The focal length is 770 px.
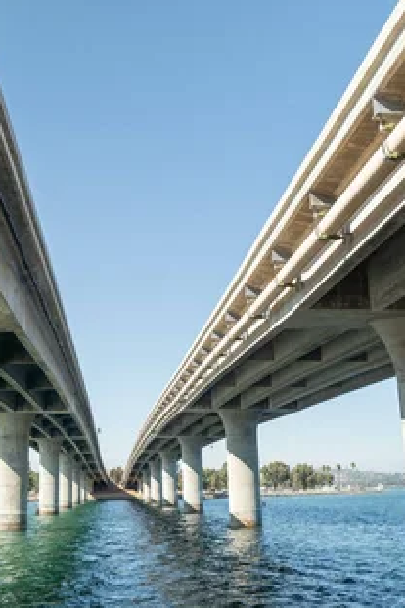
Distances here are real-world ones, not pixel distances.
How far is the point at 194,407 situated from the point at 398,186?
41.7 m

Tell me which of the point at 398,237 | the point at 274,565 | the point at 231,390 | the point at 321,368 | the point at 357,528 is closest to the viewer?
the point at 398,237

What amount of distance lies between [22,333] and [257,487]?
3469 centimetres

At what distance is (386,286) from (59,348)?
21.2 meters

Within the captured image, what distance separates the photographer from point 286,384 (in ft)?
144

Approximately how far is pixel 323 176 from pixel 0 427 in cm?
4164

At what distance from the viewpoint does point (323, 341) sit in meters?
33.1

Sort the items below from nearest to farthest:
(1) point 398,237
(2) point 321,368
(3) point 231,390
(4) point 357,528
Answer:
(1) point 398,237 < (2) point 321,368 < (3) point 231,390 < (4) point 357,528

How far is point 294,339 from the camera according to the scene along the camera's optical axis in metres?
33.1

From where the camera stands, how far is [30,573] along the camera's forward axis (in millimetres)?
29808

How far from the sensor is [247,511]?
2211 inches

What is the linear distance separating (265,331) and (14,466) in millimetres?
32104

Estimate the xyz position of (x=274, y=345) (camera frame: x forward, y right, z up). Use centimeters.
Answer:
(3497, 320, -178)

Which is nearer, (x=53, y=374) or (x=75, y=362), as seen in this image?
(x=53, y=374)

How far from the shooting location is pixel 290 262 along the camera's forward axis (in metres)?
20.5

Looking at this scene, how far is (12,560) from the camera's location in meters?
35.5

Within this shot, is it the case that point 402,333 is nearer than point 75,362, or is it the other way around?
point 402,333

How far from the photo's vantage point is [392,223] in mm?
16675

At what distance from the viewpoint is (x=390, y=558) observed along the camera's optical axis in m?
35.7

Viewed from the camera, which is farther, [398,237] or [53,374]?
[53,374]

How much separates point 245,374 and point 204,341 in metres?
8.04

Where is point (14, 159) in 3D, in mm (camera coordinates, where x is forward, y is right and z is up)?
(17305, -4351, 3356)

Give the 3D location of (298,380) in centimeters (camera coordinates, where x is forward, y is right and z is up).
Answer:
(4433, 535, -422)
